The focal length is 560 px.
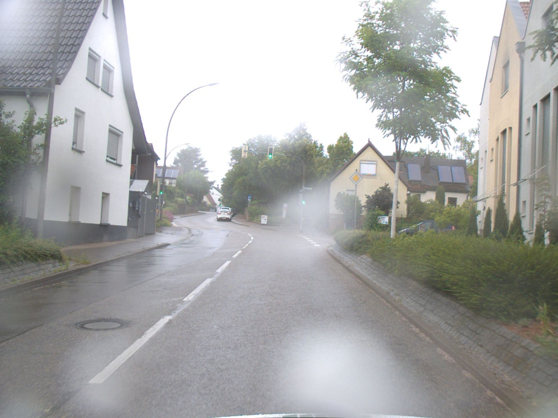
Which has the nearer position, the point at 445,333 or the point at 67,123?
the point at 445,333

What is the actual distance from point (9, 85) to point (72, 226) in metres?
4.42

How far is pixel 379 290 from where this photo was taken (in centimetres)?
1050

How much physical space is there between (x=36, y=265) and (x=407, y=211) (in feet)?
133

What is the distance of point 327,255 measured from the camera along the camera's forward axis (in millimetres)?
19153

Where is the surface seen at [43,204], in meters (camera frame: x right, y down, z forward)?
(-6.53, -0.13, 15.86)

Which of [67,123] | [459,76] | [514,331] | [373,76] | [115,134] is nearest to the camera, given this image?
[514,331]

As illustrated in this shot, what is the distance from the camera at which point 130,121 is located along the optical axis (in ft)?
74.4

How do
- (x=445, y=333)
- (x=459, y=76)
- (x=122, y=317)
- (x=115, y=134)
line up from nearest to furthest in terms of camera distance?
(x=445, y=333) → (x=122, y=317) → (x=459, y=76) → (x=115, y=134)

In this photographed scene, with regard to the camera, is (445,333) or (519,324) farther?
(445,333)

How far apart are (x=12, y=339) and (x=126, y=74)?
663 inches

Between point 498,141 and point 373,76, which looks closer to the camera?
point 373,76

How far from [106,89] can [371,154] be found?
3252cm

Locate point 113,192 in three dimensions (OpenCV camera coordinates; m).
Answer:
(-6.18, -0.60, 21.31)

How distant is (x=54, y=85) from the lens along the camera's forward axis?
16009 millimetres

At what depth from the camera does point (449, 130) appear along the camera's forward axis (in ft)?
49.2

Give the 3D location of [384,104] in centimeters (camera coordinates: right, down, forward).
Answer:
(272, -258, 1448)

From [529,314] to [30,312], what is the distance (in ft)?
32.0

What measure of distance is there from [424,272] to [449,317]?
1.33 m

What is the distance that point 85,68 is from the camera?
18.3 meters

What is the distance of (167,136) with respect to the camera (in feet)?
134

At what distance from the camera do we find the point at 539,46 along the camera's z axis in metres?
7.30

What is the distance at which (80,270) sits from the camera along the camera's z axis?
13.4 metres
